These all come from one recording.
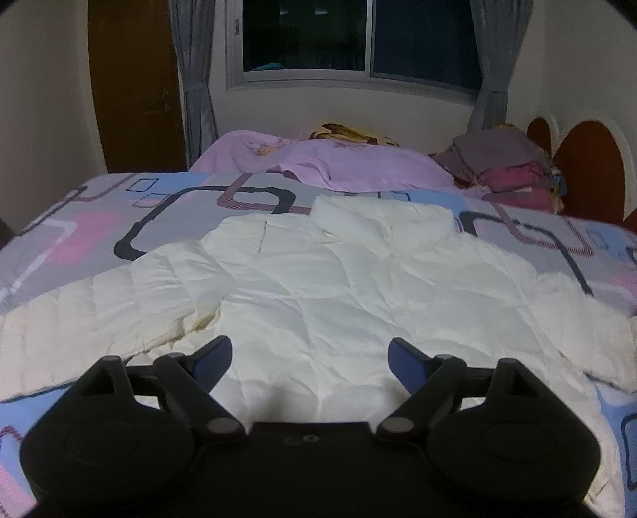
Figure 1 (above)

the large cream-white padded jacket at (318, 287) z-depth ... 0.333 metres
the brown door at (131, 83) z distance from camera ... 1.503 metres
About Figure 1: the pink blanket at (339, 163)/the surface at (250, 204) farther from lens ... the pink blanket at (339, 163)
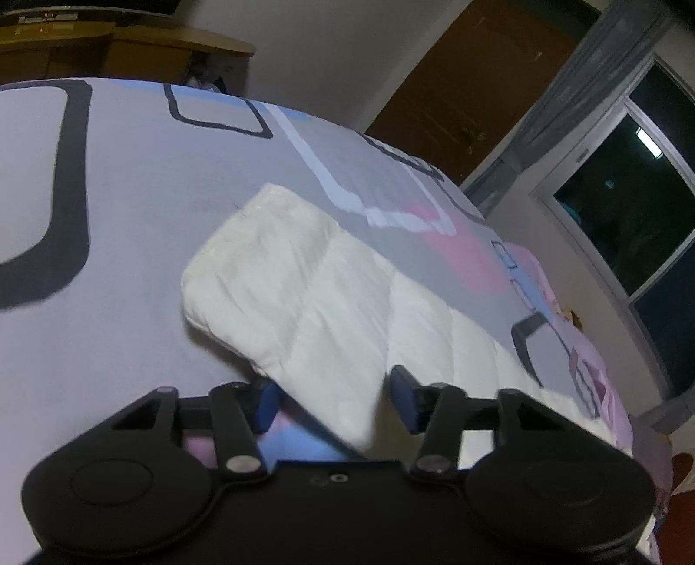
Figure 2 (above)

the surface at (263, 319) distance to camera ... 0.140 metres
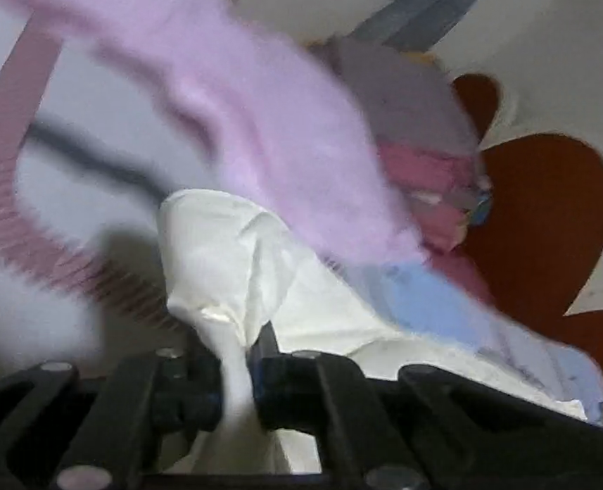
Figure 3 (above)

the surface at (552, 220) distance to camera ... 1.498 metres
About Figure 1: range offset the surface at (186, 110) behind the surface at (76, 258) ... 1.194 metres
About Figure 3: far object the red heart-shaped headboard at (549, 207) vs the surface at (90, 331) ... the red heart-shaped headboard at (549, 207)
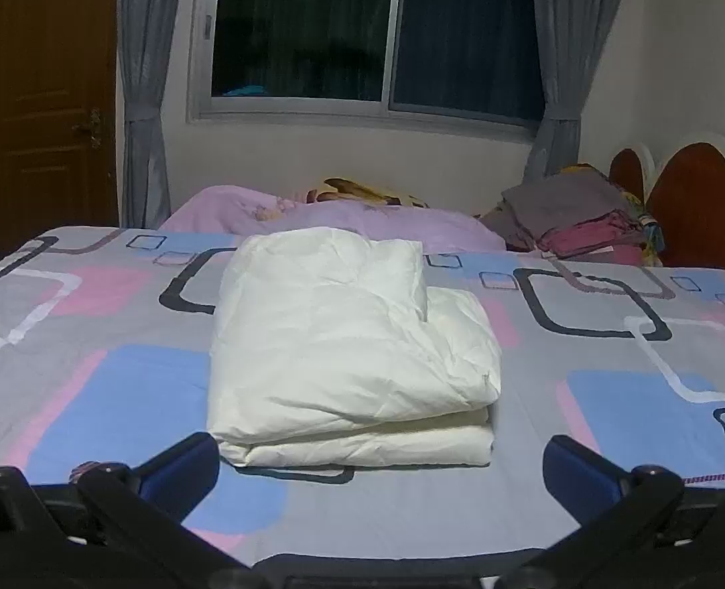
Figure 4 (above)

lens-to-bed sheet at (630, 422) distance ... 0.500 metres
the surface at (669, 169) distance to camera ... 1.729 metres
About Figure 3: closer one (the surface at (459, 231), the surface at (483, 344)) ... the surface at (483, 344)
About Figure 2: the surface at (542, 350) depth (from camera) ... 0.408 metres
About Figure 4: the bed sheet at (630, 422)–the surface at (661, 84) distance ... 2.048 metres
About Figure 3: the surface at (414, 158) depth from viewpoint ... 1.373 metres
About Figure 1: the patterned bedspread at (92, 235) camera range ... 0.438 metres
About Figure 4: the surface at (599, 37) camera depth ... 1.952 metres
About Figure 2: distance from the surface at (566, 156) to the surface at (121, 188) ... 2.077 metres
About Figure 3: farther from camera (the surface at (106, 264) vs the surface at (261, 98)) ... the surface at (261, 98)
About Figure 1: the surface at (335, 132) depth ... 1.447 metres
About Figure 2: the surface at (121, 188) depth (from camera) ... 0.168 metres
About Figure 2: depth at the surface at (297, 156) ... 0.315 metres
